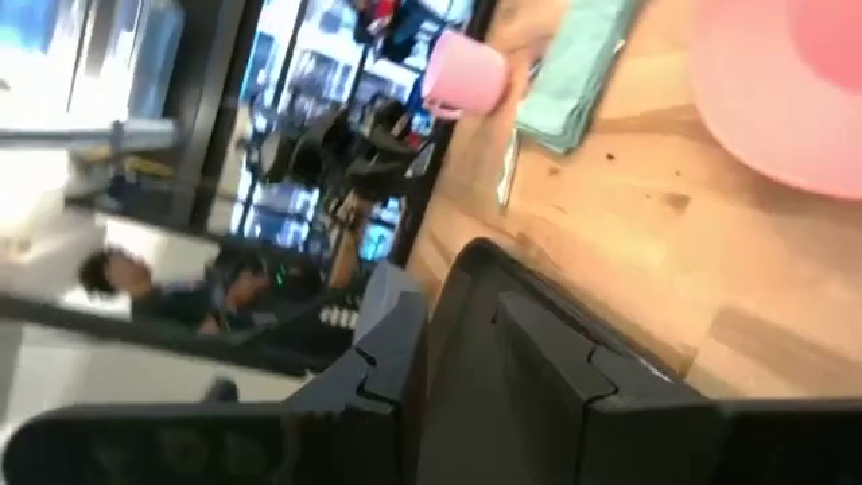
Question: More than 0.041 m wide: is that true of the mug @ (465, 80)? Return JSON.
Answer: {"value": true}

Question: Give the 3D distance separating the pink plate @ (776, 47) and the mug @ (465, 80). (in metres) Return JSON.
Answer: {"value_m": 0.364}

Question: Of the pink plate and the mug @ (465, 80), which sits deeper in the scene? Return JSON.
Answer: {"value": "mug"}

